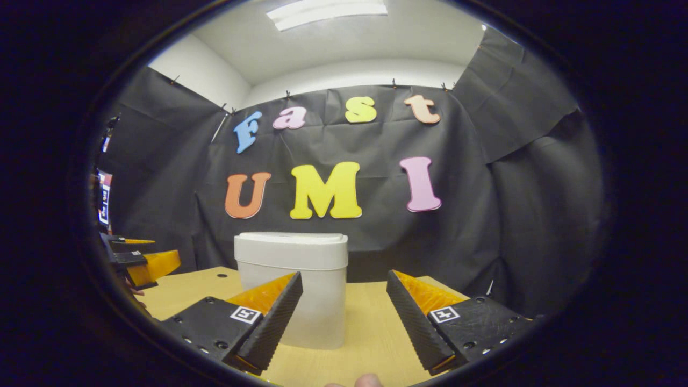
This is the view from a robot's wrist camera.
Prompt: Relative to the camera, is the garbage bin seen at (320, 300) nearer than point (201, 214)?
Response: Yes

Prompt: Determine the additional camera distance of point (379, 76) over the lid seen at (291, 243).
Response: 115.4 cm behind.

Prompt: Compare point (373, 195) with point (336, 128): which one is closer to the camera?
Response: Point (373, 195) is nearer.

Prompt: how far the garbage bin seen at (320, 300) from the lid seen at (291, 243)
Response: ~11.7 cm

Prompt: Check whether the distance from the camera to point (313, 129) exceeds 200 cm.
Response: No

